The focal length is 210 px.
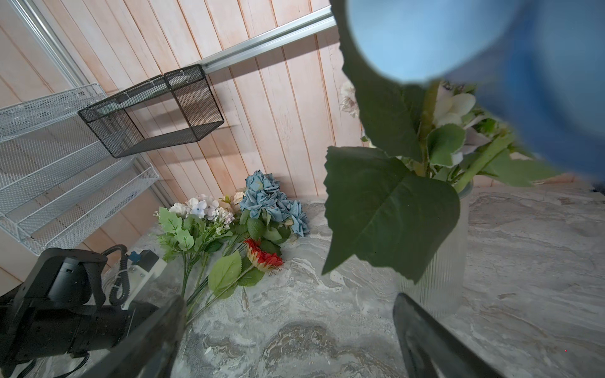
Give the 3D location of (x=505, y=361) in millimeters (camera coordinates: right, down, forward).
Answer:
(257, 194, 248)

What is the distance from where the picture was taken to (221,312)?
41.0cm

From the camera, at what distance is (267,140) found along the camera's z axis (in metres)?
0.589

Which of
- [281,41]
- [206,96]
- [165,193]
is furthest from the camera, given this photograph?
[165,193]

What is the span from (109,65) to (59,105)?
0.163 metres

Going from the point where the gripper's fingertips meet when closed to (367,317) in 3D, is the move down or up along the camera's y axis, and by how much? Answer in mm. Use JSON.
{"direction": "down", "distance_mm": 142}

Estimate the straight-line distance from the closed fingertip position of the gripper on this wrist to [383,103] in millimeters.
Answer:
106

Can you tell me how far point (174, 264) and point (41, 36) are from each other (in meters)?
0.684

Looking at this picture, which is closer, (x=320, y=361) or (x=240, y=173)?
(x=320, y=361)

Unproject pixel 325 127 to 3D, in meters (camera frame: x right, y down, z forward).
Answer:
(0.093, -0.134, 0.517)

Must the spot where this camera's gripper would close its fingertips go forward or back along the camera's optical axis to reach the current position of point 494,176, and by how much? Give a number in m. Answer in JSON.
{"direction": "forward", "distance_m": 0.071}

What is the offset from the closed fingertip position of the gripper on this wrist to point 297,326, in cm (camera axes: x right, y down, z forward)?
(1.8, 16.7, 25.3)

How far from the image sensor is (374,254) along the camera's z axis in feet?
0.334

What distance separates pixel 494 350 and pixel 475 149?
0.260 m

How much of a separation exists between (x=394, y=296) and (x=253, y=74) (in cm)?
51.2

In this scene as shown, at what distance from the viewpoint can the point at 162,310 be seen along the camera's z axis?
77 mm

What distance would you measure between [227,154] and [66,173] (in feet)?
1.386

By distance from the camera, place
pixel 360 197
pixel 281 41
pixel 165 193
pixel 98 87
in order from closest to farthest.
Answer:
pixel 360 197 < pixel 281 41 < pixel 98 87 < pixel 165 193

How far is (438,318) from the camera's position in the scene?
0.980 ft

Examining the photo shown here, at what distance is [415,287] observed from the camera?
0.996 feet

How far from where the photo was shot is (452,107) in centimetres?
14.8

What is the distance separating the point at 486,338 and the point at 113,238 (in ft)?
3.112

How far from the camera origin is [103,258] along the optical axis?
1.069ft

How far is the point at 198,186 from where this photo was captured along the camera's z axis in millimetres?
777

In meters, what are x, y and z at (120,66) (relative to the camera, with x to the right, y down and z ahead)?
(-0.471, -0.315, 0.597)

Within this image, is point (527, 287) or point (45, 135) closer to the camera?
point (527, 287)
